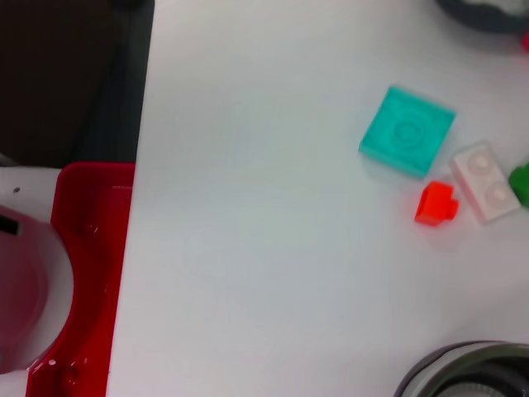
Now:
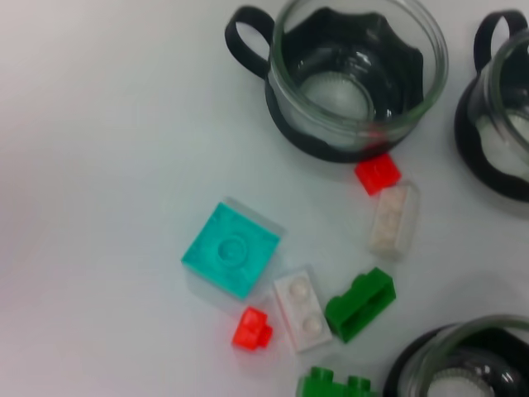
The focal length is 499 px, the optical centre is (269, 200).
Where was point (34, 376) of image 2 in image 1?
[242, 257]
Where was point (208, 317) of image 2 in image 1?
[389, 197]
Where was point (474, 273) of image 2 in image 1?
out of view
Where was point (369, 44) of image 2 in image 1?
out of view
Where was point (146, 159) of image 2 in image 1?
[309, 58]
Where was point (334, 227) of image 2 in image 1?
[507, 101]
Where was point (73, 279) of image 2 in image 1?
[261, 173]
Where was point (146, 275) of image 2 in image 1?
[325, 164]
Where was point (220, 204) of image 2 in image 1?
[390, 89]
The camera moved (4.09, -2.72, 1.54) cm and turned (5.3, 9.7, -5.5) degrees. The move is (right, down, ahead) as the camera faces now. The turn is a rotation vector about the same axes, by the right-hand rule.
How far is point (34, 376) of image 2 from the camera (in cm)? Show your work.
In image 1: (242, 257)
Lens distortion: small
Without the rotation = (242, 257) rotated by (-5.3, -9.7, 5.5) degrees = (147, 299)
Parallax in x = 147 - 34 = 113 px
Pixels from centre = 147 - 269 = -122 px
Depth = (focal length * move right - pixels from centre * move ahead) / parallax = (499 * 4.09 - (-122) * 1.54) / 113 = (2040.91 - (-187.88)) / 113 = 2228.79 / 113 = 19.7 cm
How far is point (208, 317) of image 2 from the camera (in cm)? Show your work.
In image 1: (389, 197)
Lens distortion: small
Without the rotation = (389, 197) rotated by (-5.3, -9.7, 5.5) degrees = (300, 250)
Parallax in x = 300 - 208 = 92 px
Pixels from centre = 300 - 269 = 31 px
Depth = (focal length * move right - pixels from centre * move ahead) / parallax = (499 * 4.09 - 31 * 1.54) / 92 = (2040.91 - 47.74) / 92 = 1993.17 / 92 = 21.7 cm
